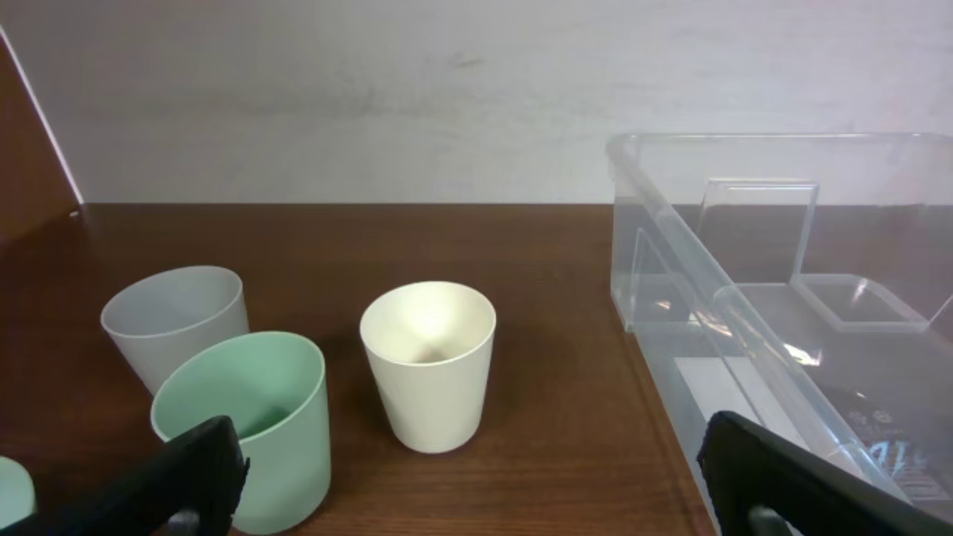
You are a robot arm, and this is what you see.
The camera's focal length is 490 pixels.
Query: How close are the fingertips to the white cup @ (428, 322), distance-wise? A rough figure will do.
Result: Something like 0.22 meters.
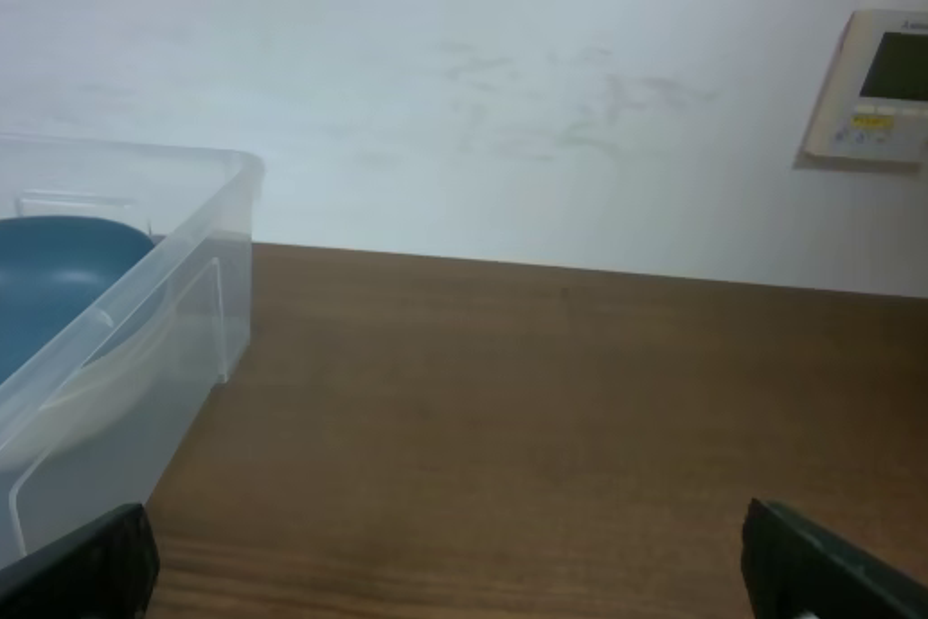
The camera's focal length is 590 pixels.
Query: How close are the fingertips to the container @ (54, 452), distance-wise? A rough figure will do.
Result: Something like 0.18 meters.
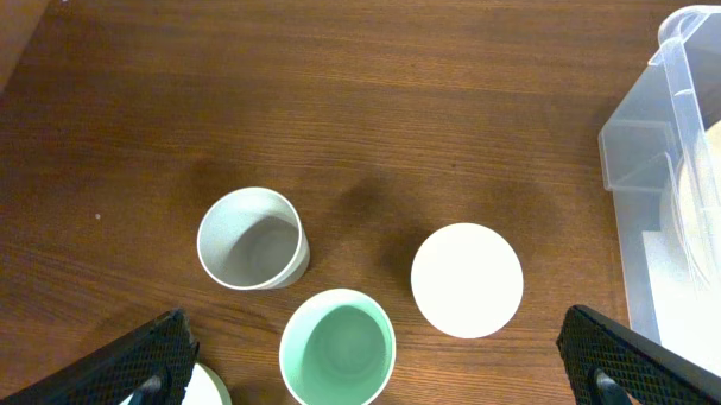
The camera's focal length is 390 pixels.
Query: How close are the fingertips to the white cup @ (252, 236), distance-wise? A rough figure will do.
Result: Something like 0.29 meters.
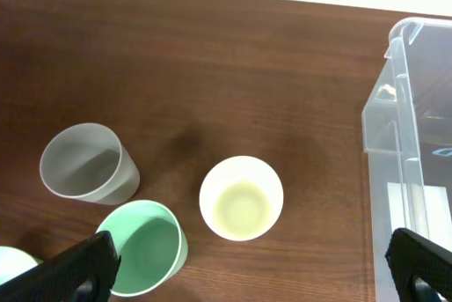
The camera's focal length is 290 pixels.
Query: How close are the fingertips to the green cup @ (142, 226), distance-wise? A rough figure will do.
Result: Something like 0.25 meters.
